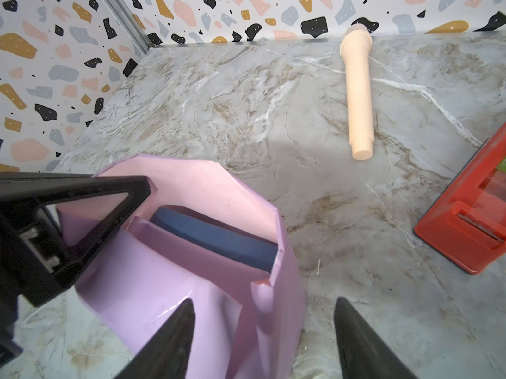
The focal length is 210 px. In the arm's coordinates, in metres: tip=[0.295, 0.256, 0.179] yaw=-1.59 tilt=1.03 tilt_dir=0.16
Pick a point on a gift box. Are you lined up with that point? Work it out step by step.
Gift box: at (215, 236)
Spot straight below the gripper: (305, 316)
Error right in the picture ≈ -0.043 m
Error up in the picture ≈ 0.045 m
Picture right, in the arm's axes = (cos(yaw), sin(yaw)) = (cos(-1.59), sin(-1.59)) = (-0.019, -1.000)
Picture up, in the arm's axes = (-sin(yaw), cos(yaw)) = (1.000, -0.019)
Move = error right * picture right + error up * picture up = -0.043 * (-0.019, -1.000) + 0.045 * (1.000, -0.019) = (0.046, 0.042) m
New position = tip + move = (0.295, 0.256) + (0.046, 0.042) = (0.341, 0.298) m
Length of the move = sqrt(0.046^2 + 0.042^2) = 0.062 m
Lined up (within 0.02 m)? 0.062 >= 0.02, so no
